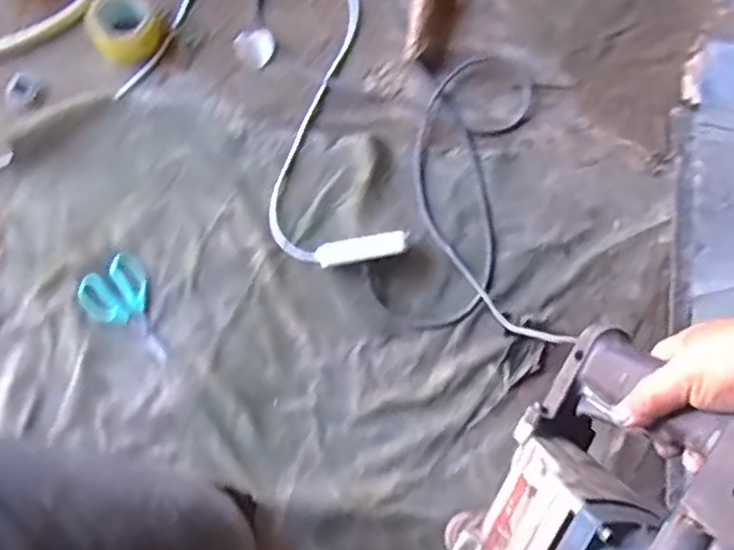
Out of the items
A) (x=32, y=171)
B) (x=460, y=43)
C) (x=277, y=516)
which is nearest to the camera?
(x=277, y=516)

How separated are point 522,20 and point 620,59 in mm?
187

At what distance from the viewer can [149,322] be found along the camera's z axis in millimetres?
1106

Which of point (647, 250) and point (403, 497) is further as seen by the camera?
point (647, 250)

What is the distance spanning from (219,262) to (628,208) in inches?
26.28

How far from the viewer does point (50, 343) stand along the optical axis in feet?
3.529

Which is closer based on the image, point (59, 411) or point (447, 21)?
point (59, 411)

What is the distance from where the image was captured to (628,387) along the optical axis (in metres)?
0.478

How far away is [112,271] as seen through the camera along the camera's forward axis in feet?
3.649

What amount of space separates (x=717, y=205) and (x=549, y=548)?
2.939ft

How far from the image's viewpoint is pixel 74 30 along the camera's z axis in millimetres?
1165

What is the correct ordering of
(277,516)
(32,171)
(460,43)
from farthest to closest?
(460,43)
(32,171)
(277,516)

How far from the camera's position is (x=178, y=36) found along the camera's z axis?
48.04 inches

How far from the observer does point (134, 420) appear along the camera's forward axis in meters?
1.049

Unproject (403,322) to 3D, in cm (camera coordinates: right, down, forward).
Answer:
(5.8, 7.5, 112.2)

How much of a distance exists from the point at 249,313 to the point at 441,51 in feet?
1.845

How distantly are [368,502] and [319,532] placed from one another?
8.3 centimetres

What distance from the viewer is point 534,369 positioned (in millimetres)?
1104

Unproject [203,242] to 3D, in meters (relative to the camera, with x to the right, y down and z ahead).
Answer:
(-0.261, -0.052, 1.134)

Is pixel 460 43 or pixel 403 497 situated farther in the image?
pixel 460 43

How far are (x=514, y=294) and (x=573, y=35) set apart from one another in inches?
19.52

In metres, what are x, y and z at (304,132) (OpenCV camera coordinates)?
(-0.106, -0.241, 1.203)

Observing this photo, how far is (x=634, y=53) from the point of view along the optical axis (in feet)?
4.085
